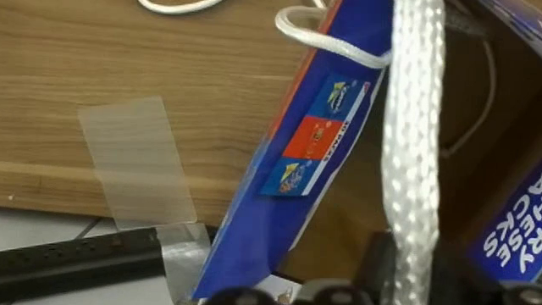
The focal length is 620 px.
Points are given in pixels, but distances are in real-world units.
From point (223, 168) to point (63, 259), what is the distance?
0.17m

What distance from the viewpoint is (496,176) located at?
0.49 m

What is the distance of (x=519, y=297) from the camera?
0.416 feet

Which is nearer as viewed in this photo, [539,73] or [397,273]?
[397,273]

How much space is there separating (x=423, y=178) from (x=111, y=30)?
0.48 meters

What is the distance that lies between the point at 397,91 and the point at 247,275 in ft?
0.88

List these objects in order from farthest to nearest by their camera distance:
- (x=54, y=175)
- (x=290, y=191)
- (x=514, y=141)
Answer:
(x=54, y=175) > (x=514, y=141) > (x=290, y=191)

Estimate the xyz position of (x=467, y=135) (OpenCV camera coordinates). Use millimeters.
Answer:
(171, -15, 534)

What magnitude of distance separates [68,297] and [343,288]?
19.43 inches

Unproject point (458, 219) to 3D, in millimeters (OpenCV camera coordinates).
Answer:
(161, 57, 524)

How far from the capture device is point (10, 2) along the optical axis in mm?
605

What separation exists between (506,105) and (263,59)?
0.21m

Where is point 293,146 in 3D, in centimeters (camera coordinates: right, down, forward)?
(1.3, -0.3, 34.7)

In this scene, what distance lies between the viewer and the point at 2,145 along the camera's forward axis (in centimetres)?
66.4

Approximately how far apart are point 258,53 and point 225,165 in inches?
4.59

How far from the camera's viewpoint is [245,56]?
0.57 m

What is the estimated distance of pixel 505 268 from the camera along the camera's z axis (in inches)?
13.91

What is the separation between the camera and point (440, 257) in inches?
6.26

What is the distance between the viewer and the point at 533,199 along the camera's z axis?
360 millimetres

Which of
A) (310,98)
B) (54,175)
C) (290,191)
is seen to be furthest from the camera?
(54,175)

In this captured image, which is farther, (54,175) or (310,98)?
(54,175)

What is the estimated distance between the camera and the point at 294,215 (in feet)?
1.30

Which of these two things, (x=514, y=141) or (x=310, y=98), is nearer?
(x=310, y=98)
